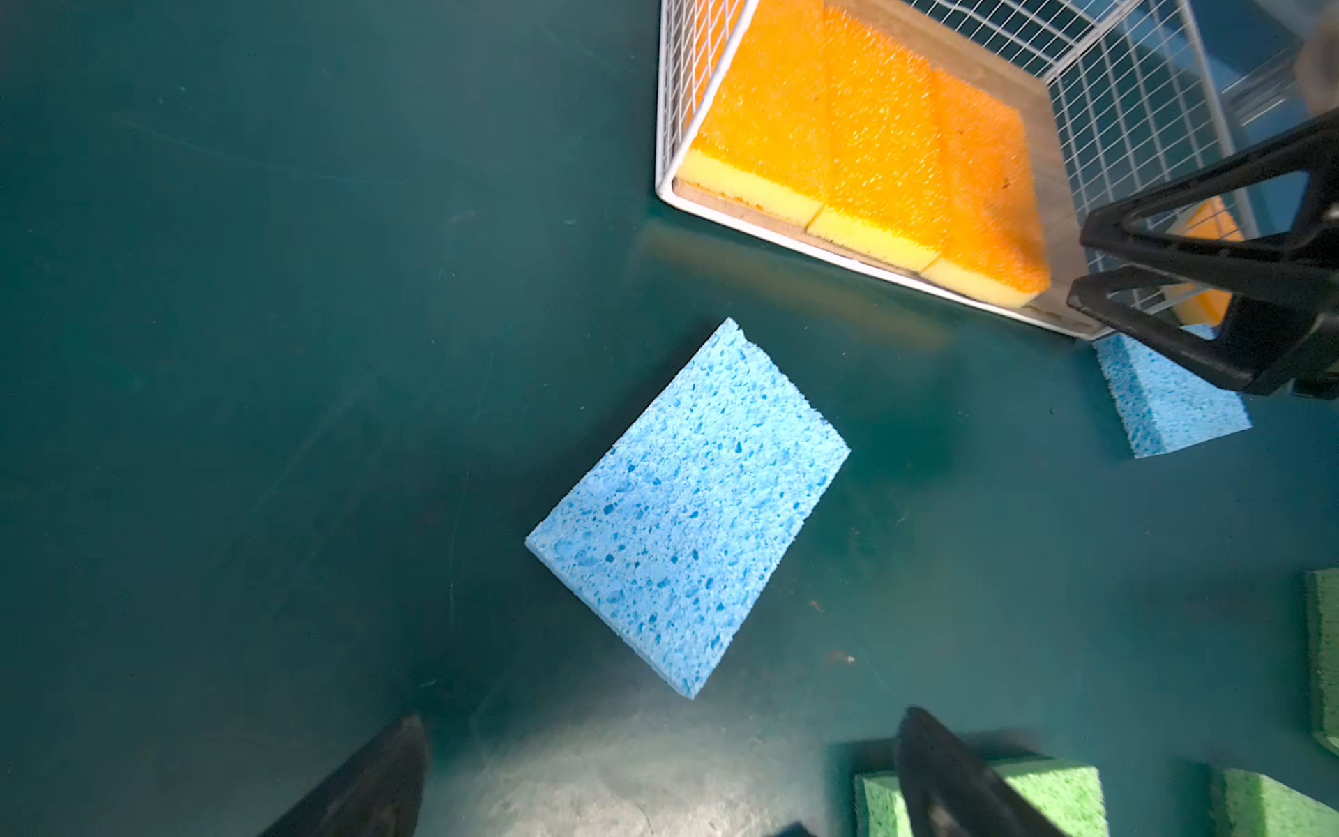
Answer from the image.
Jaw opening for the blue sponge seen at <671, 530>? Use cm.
7.3 centimetres
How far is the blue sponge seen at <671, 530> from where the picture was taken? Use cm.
16.7 centimetres
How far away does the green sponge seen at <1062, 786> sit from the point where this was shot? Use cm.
19.6 centimetres
